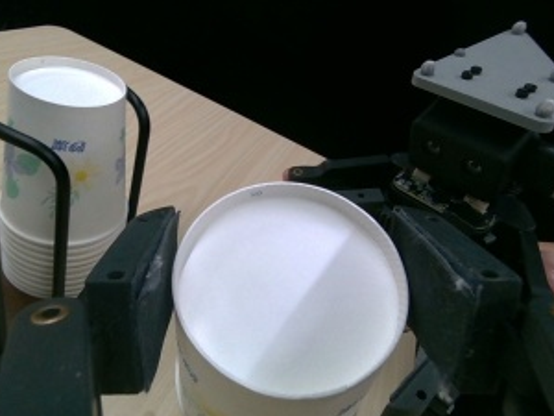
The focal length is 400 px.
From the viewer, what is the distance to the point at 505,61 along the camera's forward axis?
18.0cm

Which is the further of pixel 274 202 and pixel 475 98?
pixel 475 98

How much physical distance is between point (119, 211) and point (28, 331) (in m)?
0.181

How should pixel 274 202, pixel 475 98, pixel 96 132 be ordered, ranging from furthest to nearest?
pixel 96 132, pixel 475 98, pixel 274 202

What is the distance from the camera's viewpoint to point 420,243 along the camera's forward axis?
8.9 cm

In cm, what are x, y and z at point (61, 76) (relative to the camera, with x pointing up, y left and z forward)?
(6.7, 11.0, 19.5)

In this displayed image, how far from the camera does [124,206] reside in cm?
23.9

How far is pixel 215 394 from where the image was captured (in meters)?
0.079

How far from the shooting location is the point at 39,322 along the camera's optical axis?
62 millimetres

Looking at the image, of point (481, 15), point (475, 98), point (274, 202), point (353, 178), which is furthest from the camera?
point (481, 15)

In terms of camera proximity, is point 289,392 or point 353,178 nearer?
point 289,392

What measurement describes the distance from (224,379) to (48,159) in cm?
13.5

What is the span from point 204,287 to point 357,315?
1.28 inches

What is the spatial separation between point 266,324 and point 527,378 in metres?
0.045

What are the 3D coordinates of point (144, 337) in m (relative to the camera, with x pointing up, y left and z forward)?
(-0.024, 0.025, 0.072)

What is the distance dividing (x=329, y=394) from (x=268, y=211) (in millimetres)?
41

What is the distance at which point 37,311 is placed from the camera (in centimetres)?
6.4

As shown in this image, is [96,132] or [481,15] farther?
[481,15]

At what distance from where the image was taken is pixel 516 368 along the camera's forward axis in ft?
0.229

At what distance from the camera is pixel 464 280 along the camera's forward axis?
0.074 meters

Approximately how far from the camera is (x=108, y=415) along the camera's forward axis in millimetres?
211

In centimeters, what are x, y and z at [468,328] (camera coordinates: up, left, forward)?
(-2.1, -3.3, 7.3)

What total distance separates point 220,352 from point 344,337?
25mm
